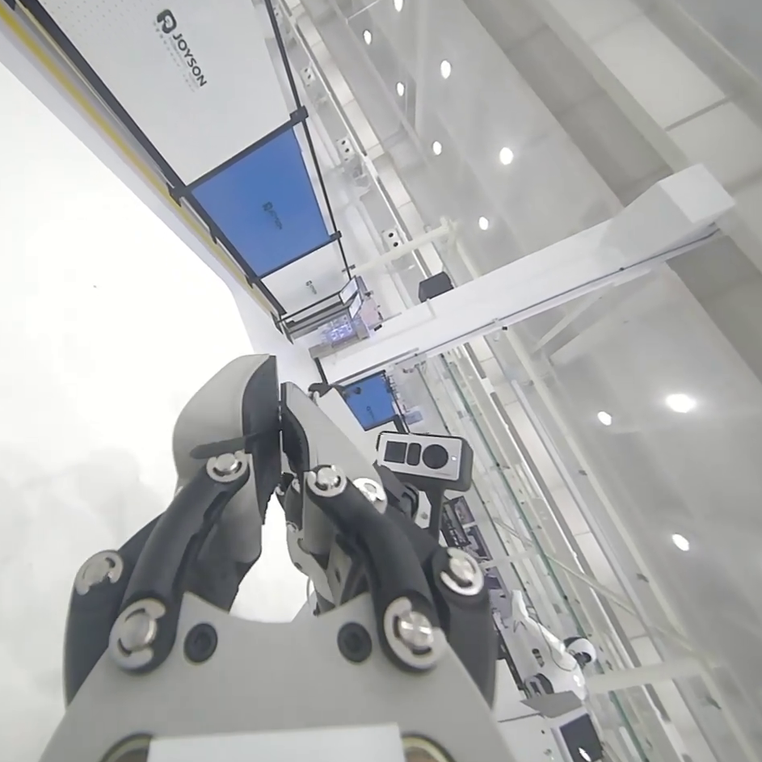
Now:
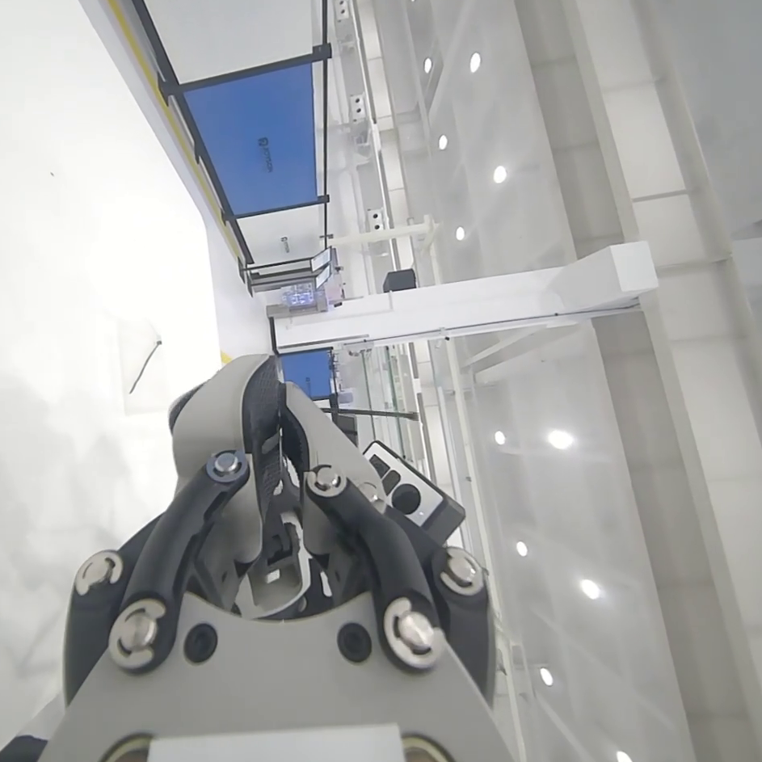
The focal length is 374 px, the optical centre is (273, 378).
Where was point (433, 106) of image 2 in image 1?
[417, 120]
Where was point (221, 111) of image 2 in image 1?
[226, 194]
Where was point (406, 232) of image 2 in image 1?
[426, 239]
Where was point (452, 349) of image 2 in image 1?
[513, 338]
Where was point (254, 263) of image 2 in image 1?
[287, 312]
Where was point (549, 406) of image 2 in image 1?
[651, 368]
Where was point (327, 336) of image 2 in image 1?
[376, 360]
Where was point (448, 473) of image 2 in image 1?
[555, 471]
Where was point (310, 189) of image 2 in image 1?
[321, 231]
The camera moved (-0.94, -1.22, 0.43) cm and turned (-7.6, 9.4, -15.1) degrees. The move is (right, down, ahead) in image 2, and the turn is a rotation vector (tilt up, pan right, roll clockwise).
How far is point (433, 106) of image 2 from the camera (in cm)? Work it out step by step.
In image 1: (417, 120)
Lens distortion: small
Without the rotation = (417, 120) rotated by (7.6, -9.4, 15.1) degrees = (430, 102)
Shift in y = 102 - 106 = -4 px, too small to triangulate
Estimated depth: about 411.0 cm
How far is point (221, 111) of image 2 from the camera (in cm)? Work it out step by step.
In image 1: (226, 194)
Lens distortion: small
Without the rotation = (226, 194) rotated by (7.6, -9.4, 15.1) degrees = (219, 107)
Shift in y = 107 - 111 = -4 px, too small to triangulate
Estimated depth: about 223.5 cm
